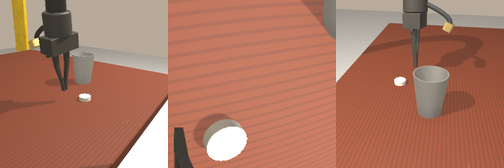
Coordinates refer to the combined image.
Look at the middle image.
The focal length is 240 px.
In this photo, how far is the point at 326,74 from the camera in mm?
234

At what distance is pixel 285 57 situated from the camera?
20.1 cm

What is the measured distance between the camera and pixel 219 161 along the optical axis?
0.216 m

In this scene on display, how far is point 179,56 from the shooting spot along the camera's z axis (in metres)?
0.158

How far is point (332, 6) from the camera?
190 mm

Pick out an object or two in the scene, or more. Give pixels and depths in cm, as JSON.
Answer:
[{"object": "cap", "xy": [224, 140], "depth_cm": 19.1}]

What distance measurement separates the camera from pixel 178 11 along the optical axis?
145mm
